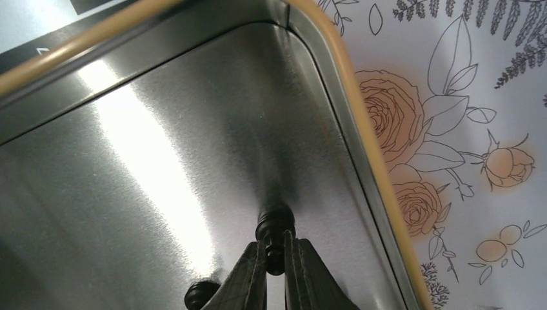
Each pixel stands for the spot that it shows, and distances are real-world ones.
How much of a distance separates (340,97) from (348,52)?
0.016 metres

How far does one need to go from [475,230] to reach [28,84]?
0.589 ft

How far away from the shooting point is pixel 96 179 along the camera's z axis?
0.110m

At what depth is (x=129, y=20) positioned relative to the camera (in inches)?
3.34

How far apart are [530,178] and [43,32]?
17.7 centimetres

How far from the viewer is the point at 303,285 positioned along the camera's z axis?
6.4cm

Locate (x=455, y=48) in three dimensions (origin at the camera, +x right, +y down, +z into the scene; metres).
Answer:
(0.062, -0.037, 0.094)

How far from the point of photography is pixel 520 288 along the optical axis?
0.407ft

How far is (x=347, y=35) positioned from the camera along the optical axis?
0.307 ft

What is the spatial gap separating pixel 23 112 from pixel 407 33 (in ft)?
0.458

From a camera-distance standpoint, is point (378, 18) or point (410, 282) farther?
point (410, 282)

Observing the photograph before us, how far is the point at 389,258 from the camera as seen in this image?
11.8cm

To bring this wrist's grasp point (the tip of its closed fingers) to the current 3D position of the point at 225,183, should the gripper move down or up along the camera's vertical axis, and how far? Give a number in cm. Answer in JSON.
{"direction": "up", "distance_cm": 2.4}

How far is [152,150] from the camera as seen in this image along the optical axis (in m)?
0.105

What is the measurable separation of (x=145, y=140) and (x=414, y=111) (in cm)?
10.0

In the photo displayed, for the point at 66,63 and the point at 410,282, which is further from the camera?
the point at 410,282

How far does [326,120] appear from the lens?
0.325ft

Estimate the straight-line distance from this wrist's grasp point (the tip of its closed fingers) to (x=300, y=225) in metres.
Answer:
0.021

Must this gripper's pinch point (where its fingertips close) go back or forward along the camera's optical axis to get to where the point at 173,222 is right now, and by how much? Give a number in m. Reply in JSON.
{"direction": "forward", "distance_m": 0.020}

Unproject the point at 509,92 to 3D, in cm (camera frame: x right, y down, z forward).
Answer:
(8.3, -2.3, 9.7)

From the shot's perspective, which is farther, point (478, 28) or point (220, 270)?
point (220, 270)

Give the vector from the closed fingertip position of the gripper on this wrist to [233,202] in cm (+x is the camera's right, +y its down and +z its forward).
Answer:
(-1.9, -1.6, 1.6)

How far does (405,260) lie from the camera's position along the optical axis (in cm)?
11.6

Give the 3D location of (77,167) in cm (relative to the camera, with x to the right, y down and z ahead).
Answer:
(-7.8, 0.4, 10.8)

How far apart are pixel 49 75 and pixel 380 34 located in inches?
4.45
